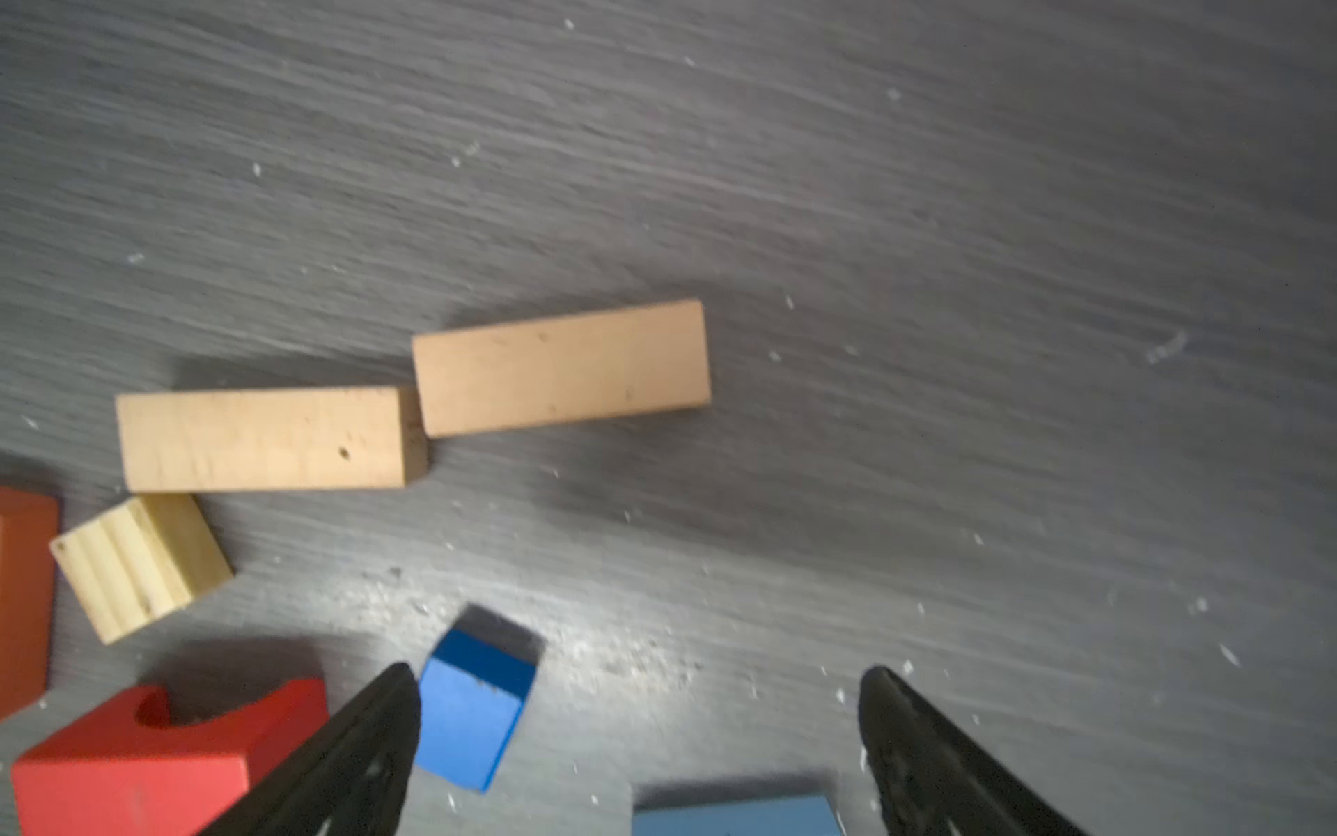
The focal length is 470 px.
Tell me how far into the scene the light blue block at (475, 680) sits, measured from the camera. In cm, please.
12.7 centimetres.
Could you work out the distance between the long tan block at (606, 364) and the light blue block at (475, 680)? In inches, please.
3.5 inches.
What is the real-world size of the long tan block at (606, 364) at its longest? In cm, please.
7.3 centimetres.
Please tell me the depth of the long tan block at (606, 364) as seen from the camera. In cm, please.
11.7 centimetres.
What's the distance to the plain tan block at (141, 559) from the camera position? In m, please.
0.130 metres.
